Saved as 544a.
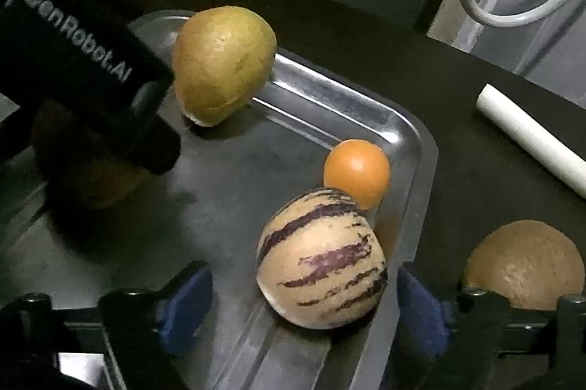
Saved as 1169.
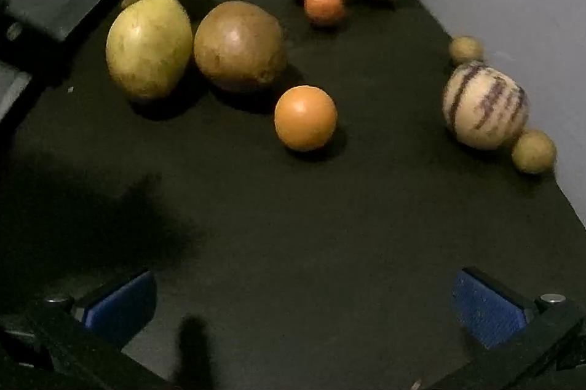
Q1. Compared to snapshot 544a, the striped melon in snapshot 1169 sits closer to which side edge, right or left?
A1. Right

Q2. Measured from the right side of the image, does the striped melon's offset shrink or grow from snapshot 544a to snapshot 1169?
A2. Shrink

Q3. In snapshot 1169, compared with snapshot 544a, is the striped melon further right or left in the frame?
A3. Right

